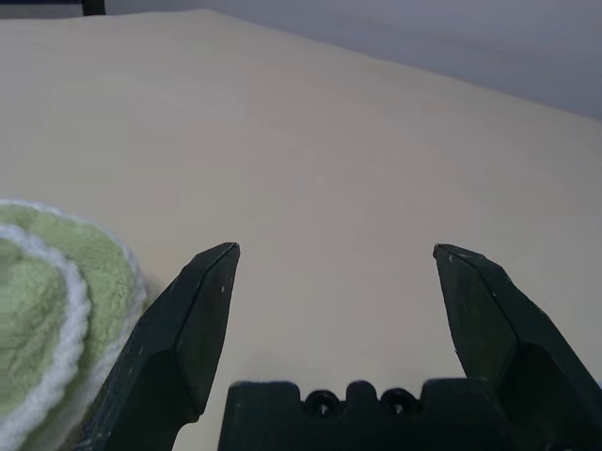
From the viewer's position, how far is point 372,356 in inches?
8.74

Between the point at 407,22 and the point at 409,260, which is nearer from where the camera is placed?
the point at 409,260

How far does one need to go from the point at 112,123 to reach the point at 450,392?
16.06 inches

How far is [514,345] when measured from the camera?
0.259 feet

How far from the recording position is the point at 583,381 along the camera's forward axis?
0.07m

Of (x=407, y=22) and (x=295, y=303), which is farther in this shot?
(x=407, y=22)

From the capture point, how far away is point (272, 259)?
269 millimetres

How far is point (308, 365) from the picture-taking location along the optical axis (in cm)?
20.6

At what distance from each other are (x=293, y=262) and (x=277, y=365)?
87mm

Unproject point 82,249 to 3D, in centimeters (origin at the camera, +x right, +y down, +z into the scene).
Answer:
(-10.3, 1.2, 17.6)

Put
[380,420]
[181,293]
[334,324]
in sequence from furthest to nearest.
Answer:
[334,324] → [181,293] → [380,420]

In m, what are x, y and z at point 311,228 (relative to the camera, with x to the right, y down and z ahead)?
(0.012, 0.004, 0.311)

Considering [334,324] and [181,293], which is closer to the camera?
[181,293]

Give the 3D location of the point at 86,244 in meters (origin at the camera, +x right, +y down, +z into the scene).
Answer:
(-0.102, 0.010, 0.177)

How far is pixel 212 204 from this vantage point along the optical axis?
0.31 m

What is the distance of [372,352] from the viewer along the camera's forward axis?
22.4 cm

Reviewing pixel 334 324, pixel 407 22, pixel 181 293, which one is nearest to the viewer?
pixel 181 293

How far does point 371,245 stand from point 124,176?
0.21 m

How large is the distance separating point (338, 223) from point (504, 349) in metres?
0.25

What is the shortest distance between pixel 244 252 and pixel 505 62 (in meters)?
0.68

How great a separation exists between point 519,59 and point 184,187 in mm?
678

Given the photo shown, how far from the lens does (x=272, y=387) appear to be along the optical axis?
0.06m

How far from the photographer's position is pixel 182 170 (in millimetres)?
338
